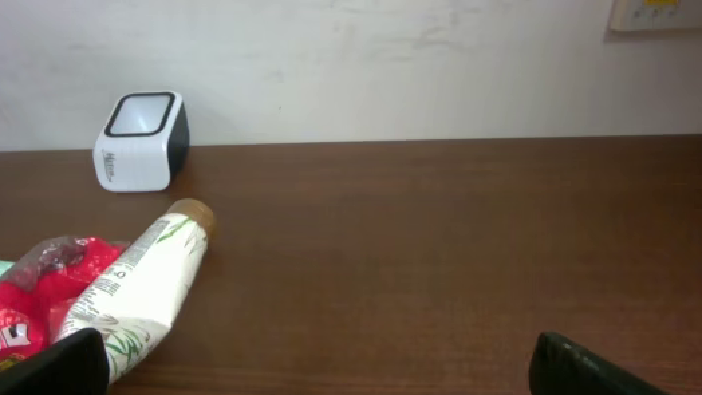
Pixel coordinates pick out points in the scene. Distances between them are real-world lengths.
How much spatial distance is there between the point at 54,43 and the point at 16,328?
45.6 cm

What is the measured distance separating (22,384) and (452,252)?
371mm

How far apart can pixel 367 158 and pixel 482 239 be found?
0.21 metres

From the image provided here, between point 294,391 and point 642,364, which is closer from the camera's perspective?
point 294,391

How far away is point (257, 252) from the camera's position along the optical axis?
15.93 inches

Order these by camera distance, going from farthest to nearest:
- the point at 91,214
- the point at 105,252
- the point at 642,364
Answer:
1. the point at 91,214
2. the point at 105,252
3. the point at 642,364

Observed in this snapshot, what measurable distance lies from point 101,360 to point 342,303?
26.6cm

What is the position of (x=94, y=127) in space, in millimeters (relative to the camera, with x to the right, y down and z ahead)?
(-380, -103, 613)

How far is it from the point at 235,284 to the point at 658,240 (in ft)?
1.27

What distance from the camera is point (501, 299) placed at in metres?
0.35

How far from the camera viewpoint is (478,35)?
1.856ft

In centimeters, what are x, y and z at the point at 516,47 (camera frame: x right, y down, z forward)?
(21.3, -19.4, 57.6)

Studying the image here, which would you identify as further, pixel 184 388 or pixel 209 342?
pixel 209 342

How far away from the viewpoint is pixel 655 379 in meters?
0.29

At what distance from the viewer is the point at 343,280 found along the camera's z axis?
371mm

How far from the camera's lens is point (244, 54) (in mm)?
567

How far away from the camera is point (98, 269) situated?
0.32 m

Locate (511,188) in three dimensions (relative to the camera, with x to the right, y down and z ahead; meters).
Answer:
(0.182, -0.011, 0.511)

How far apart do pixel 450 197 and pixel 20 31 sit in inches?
23.43

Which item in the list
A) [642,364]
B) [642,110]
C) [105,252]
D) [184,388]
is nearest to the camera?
[184,388]

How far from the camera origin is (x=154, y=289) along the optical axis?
303 mm

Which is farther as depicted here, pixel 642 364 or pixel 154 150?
pixel 154 150

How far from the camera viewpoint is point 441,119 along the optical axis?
2.048 ft
